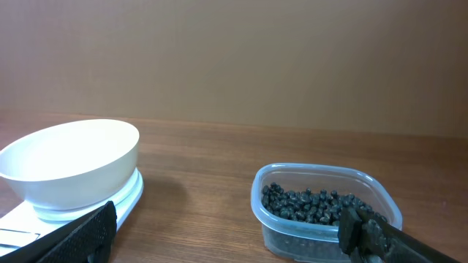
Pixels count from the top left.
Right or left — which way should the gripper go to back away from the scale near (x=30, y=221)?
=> right
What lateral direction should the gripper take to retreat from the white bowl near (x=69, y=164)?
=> right
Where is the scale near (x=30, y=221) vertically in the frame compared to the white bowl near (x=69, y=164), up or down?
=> down
